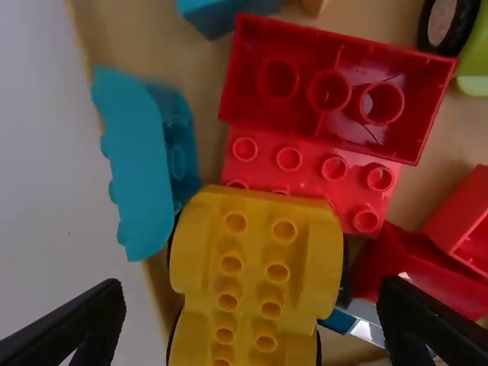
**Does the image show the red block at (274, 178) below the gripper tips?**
No

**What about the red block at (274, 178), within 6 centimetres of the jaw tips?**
Yes

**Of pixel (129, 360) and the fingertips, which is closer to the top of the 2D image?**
The fingertips

